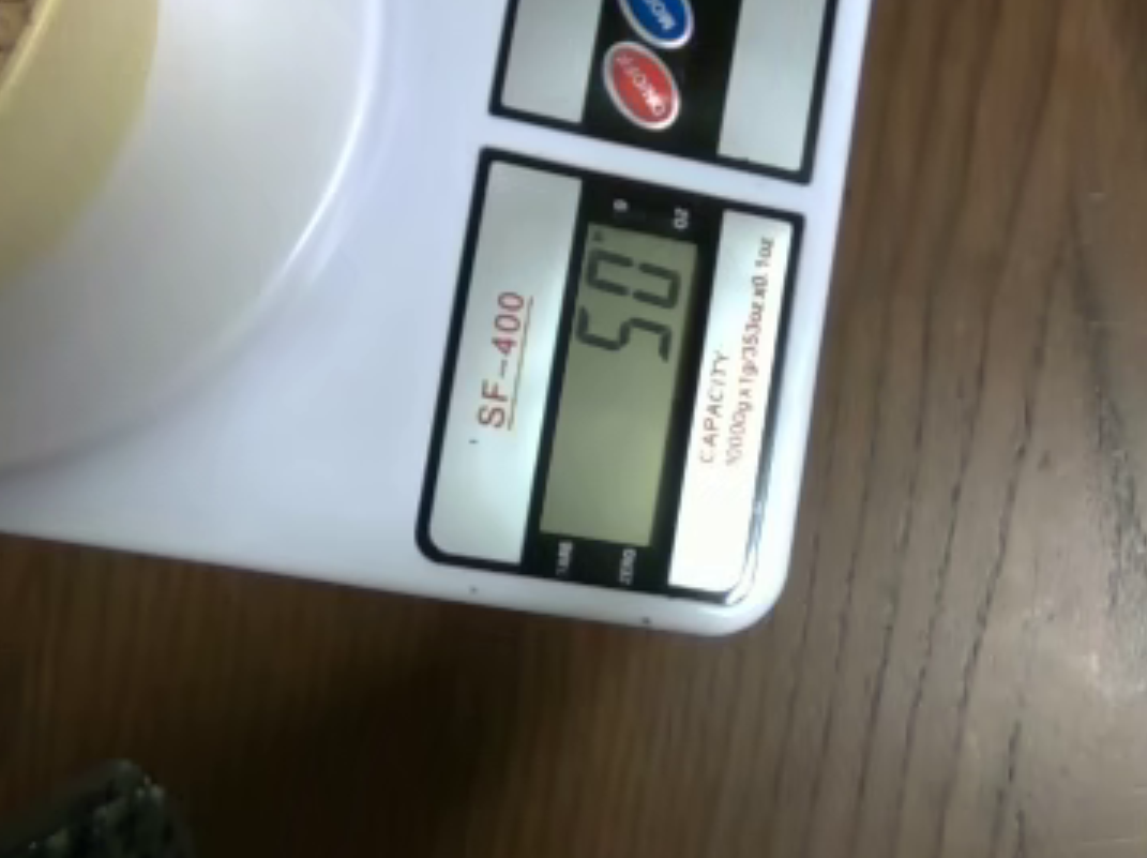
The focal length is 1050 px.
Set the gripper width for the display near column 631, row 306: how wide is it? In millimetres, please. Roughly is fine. roughly 19mm
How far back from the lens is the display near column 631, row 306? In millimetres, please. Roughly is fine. roughly 175mm
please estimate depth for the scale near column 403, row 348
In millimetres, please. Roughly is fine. roughly 167mm
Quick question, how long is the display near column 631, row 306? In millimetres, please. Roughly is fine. roughly 51mm
